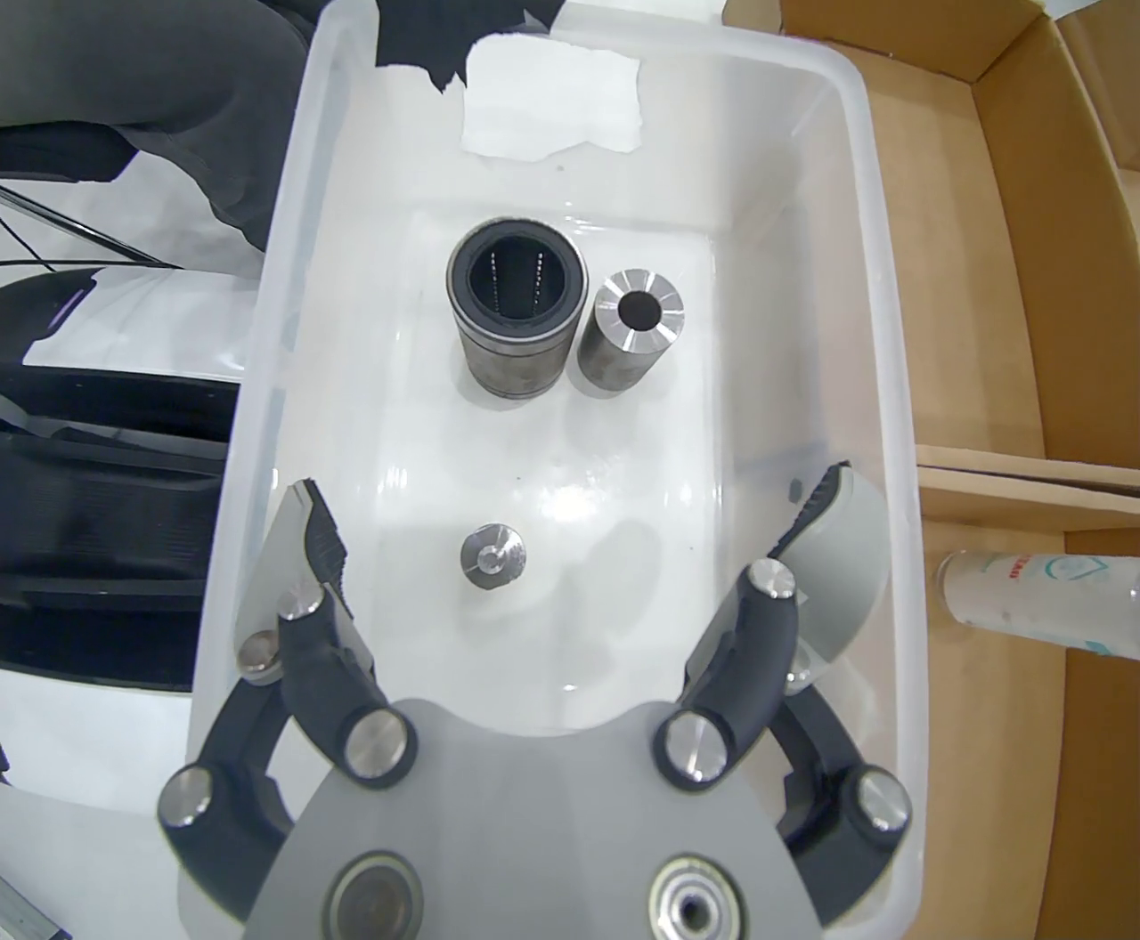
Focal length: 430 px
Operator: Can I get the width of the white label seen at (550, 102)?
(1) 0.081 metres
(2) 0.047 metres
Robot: (2) 0.047 metres
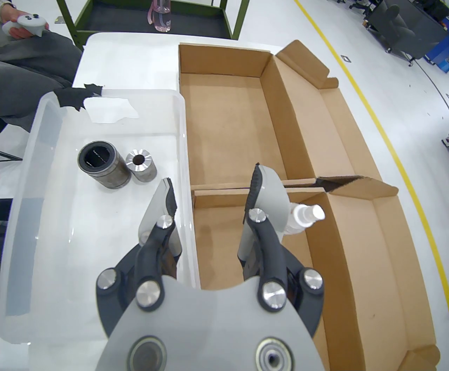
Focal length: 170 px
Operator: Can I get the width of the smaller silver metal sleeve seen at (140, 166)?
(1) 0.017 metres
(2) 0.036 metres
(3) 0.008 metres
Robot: (2) 0.036 metres
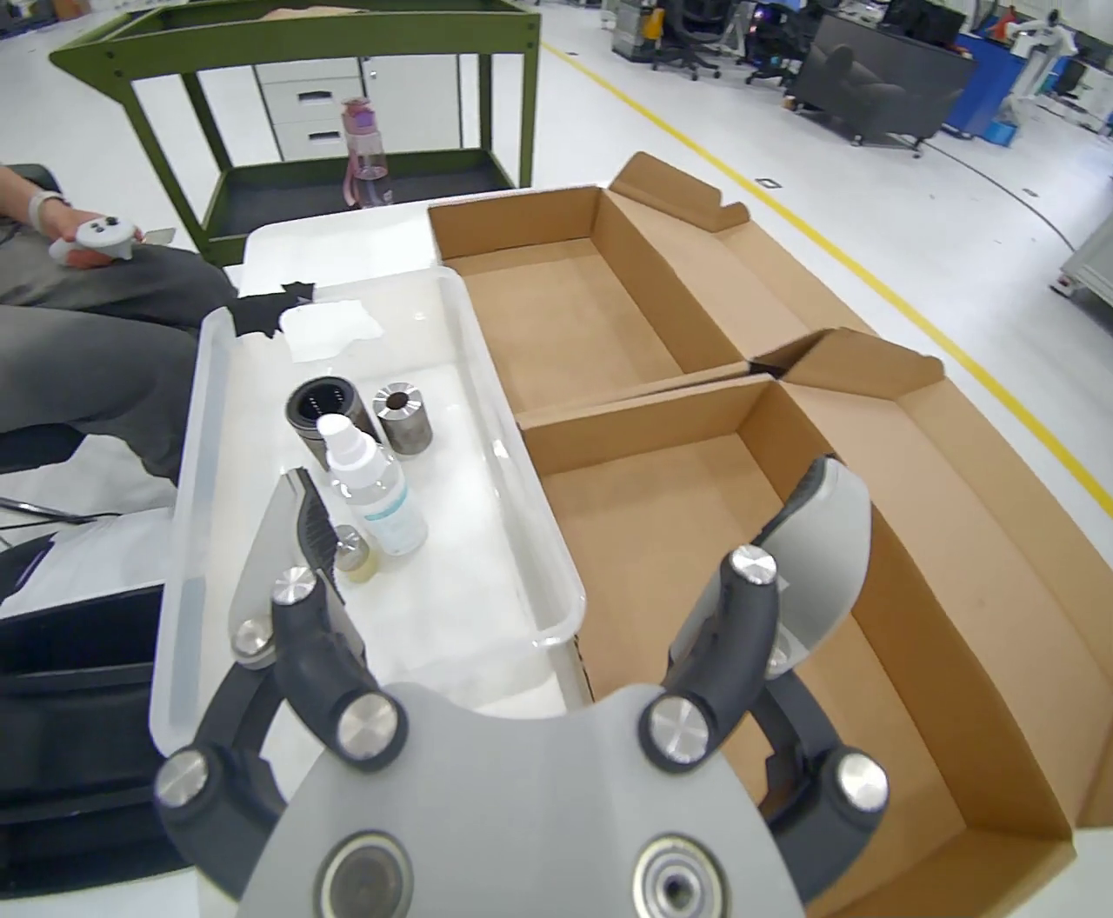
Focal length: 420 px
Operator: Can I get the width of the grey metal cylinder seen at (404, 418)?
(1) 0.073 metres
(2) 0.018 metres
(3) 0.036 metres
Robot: (3) 0.036 metres
